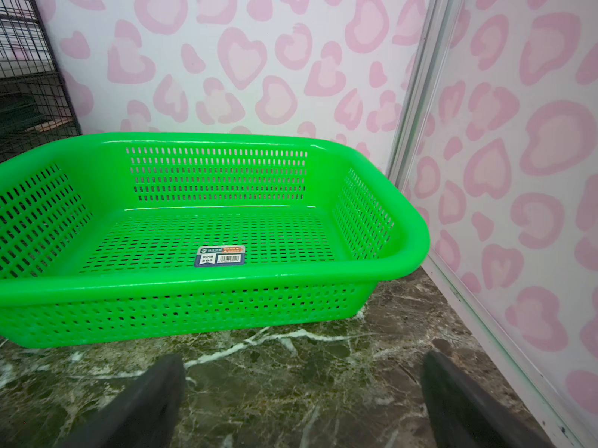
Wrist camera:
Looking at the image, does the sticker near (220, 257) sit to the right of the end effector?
nope

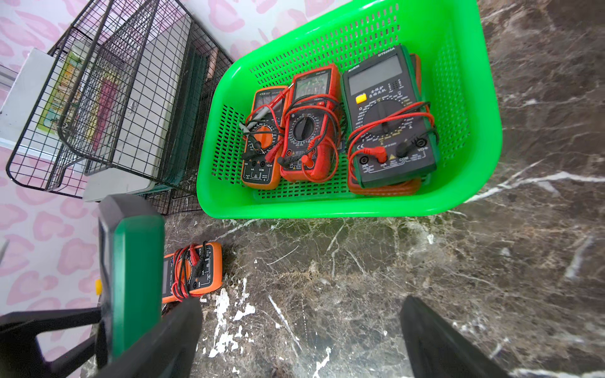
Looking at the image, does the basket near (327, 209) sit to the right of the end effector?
yep

